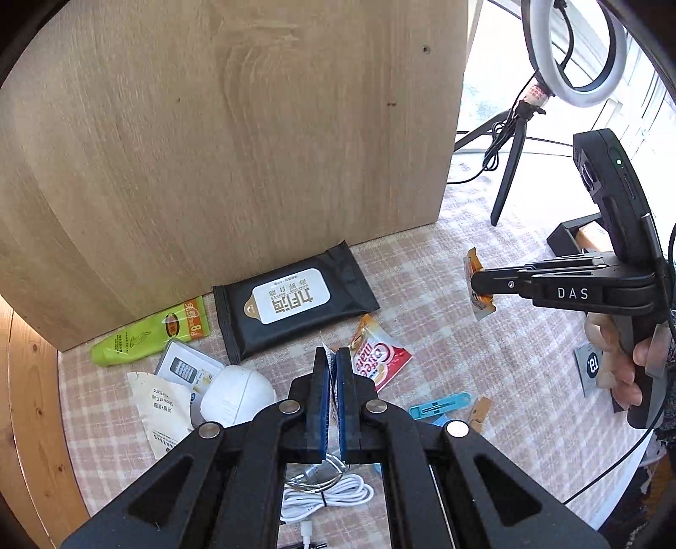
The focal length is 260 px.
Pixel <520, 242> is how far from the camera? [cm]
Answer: 27.2 cm
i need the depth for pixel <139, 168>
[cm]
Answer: 11.7 cm
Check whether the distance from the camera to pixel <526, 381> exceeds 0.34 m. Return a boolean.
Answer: false
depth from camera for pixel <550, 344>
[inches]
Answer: 8.3 in
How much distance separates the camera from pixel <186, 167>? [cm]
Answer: 13.4 cm
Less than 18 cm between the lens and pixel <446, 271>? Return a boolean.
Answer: false
